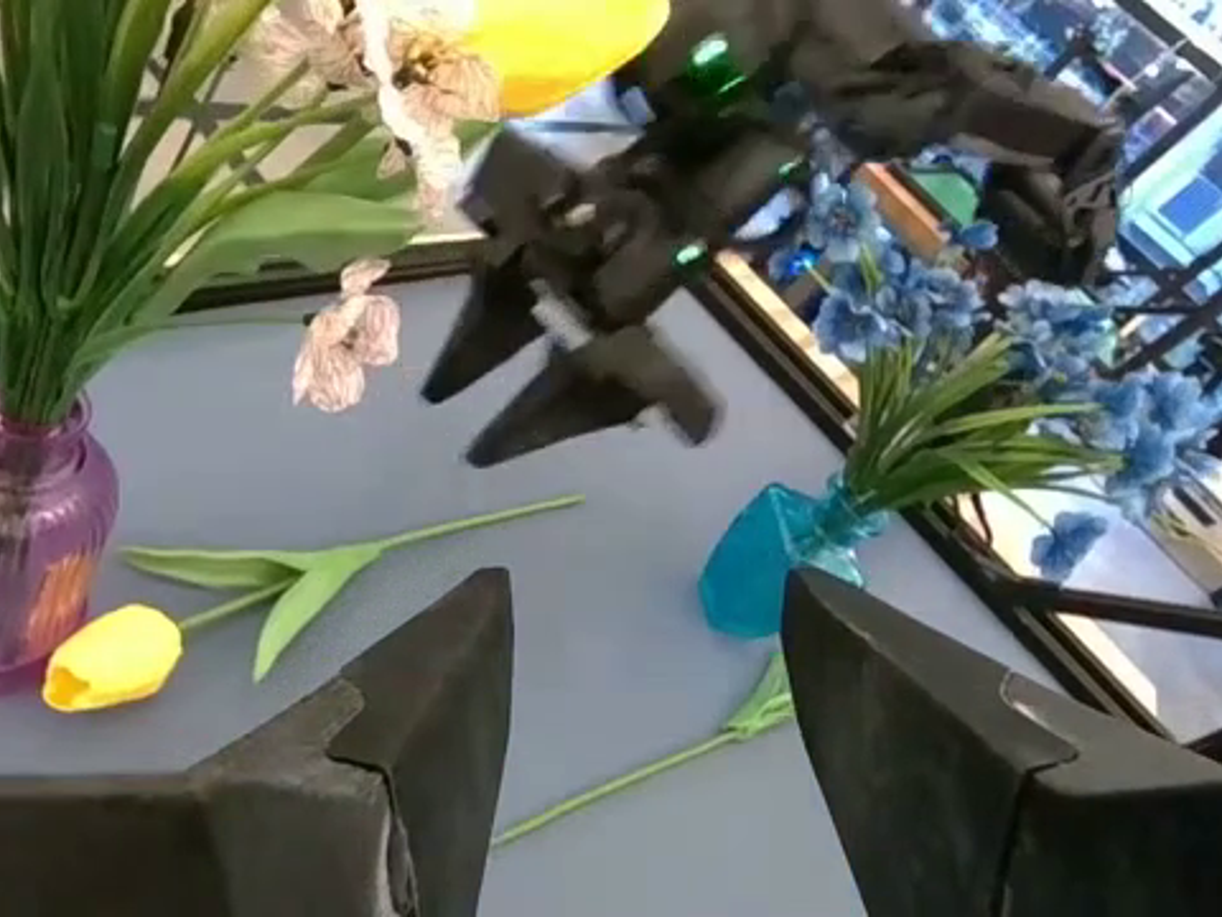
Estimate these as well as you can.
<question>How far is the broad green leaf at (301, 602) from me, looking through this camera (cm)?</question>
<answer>Roughly 37 cm</answer>
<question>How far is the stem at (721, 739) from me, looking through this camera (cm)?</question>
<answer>Roughly 49 cm</answer>
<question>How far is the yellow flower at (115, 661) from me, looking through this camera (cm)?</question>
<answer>Roughly 29 cm</answer>
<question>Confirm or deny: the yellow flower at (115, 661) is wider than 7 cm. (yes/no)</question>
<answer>No</answer>
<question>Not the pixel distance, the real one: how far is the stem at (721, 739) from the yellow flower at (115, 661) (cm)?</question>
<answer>Roughly 33 cm</answer>
